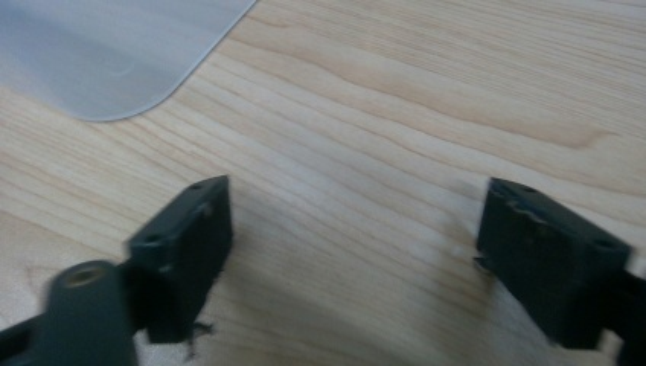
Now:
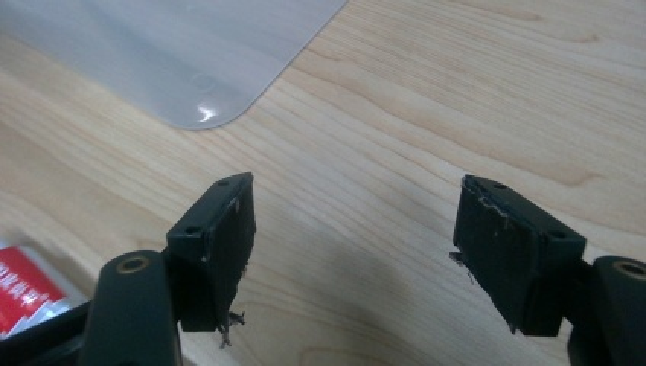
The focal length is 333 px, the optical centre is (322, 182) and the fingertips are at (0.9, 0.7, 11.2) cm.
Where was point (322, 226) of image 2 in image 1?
[268, 225]
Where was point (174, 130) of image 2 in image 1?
[82, 124]
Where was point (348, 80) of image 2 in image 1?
[297, 47]
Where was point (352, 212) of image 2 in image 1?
[306, 204]
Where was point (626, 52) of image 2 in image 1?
out of view
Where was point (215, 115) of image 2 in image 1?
[134, 101]
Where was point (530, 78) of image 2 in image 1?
[514, 28]
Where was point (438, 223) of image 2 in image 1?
[416, 209]
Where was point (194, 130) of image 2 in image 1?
[107, 122]
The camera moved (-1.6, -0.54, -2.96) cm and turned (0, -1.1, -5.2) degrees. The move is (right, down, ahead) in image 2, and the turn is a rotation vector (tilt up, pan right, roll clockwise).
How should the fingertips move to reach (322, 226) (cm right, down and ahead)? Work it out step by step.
Match in image 1: (268, 225)
Lens distortion: small
Without the rotation = (268, 225) rotated by (0, 1.1, 5.2) degrees = (271, 220)
Shift in x = 271 − 322 = -51 px
Pixels from centre = 271 − 322 = -51 px
Depth = (focal length × move right − pixels from centre × move ahead) ÷ shift = (333 × (-1.6) − (-51) × (-2.96)) ÷ (-51) = (-532.8 − 150.96) ÷ (-51) = -683.76 ÷ (-51) = 13.4 cm
Right of the camera = (x − centre x) × depth ÷ focal length = (322 − 322) × 13.4 ÷ 333 = 0.0 cm
Down from the camera = (y − centre y) × depth ÷ focal length = (226 − 182) × 13.4 ÷ 333 = 1.8 cm
From the fingertips = (right, down, depth) − fingertips = (0.0, 1.8, 13.4) − (0.9, 0.7, 11.2) = (-0.9, 1.1, 2.2) cm
Is that point where the fingertips would close? no
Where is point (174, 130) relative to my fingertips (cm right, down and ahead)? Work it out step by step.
Match in image 1: (82, 124)
Lens distortion: small
Without the rotation = (82, 124) rotated by (0, 1.1, 5.2) degrees = (98, 104)
Shift in x = 98 − 174 = -76 px
Pixels from centre = 98 − 322 = -224 px
Depth = (focal length × move right − pixels from centre × move ahead) ÷ shift = (333 × (-1.6) − (-224) × (-2.96)) ÷ (-76) = (-532.8 − 663.04) ÷ (-76) = -1195.84 ÷ (-76) = 15.7 cm
Right of the camera = (x − centre x) × depth ÷ focal length = (174 − 322) × 15.7 ÷ 333 = -7.0 cm
Down from the camera = (y − centre y) × depth ÷ focal length = (130 − 182) × 15.7 ÷ 333 = -2.5 cm
From the fingertips = (right, down, depth) − fingertips = (-7.0, -2.5, 15.7) − (0.9, 0.7, 11.2) = (-7.9, -3.2, 4.5) cm
Is that point where the fingertips would close? no
